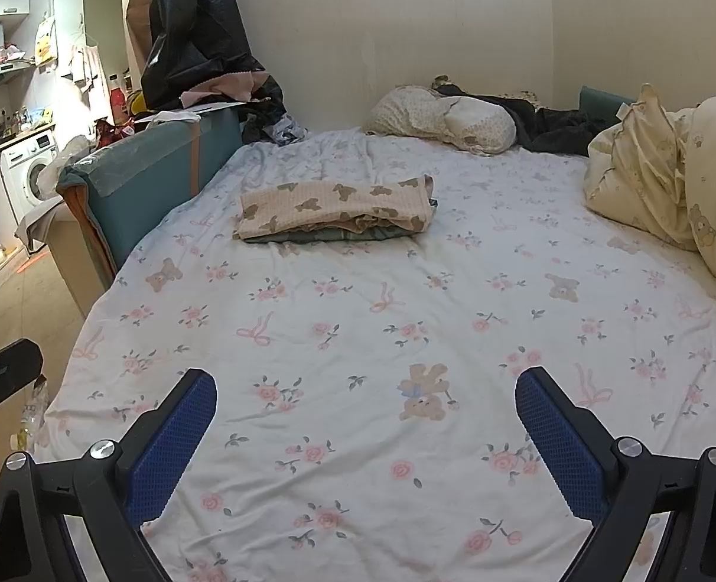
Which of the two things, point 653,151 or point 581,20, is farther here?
point 581,20

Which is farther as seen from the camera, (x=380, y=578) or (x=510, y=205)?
(x=510, y=205)

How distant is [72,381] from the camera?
13.49 inches

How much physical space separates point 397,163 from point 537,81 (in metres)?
1.103

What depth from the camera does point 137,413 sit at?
0.319m

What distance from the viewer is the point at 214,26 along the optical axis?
38.95 inches

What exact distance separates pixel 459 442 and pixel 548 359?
0.142 meters

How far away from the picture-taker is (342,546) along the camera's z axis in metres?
0.222

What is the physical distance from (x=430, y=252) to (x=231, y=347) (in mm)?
320

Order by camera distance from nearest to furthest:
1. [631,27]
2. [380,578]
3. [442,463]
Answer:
1. [380,578]
2. [442,463]
3. [631,27]

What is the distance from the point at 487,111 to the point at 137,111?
1.198m

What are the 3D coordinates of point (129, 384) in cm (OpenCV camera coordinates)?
(-26.6, 11.3, 35.4)

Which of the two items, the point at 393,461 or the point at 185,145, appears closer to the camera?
the point at 393,461

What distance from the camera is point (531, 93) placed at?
4.730 feet

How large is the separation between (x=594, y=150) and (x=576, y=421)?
0.943 meters

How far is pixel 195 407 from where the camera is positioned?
0.317ft

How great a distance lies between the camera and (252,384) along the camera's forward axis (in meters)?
0.365

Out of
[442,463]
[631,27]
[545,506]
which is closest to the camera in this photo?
[545,506]

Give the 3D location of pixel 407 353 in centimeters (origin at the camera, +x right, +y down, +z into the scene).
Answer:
(5.4, 6.8, 39.2)

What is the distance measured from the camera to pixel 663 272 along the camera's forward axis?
0.438 meters

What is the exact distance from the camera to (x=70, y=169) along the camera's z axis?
1.325ft

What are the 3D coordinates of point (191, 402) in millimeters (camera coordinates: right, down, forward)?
(-48, 33, 94)

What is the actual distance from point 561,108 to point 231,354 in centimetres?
179.6
